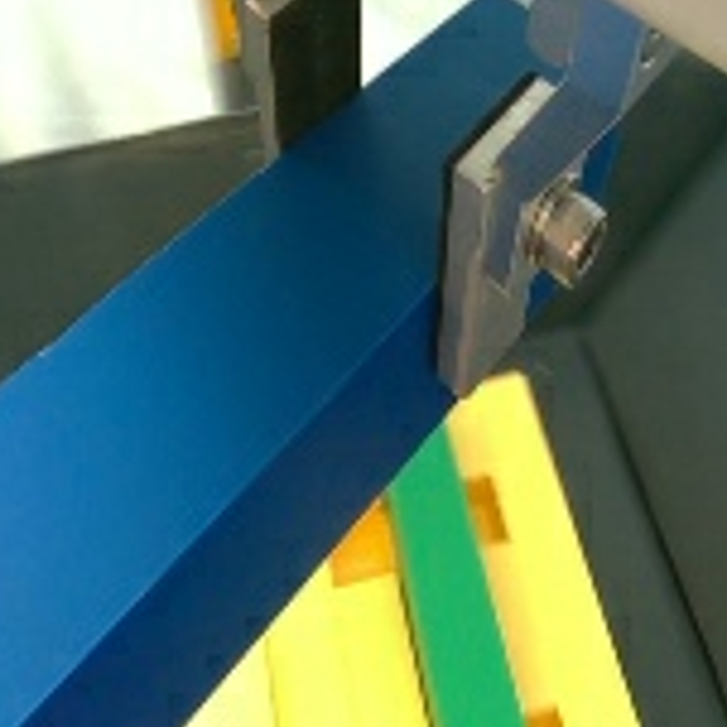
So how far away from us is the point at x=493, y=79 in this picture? roughly 17 cm
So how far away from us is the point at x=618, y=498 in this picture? roughly 47 cm
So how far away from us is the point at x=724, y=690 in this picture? roughly 41 cm
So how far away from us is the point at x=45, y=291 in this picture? roughly 44 cm
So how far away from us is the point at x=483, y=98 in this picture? roughly 16 cm
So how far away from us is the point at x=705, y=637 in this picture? roughly 42 cm
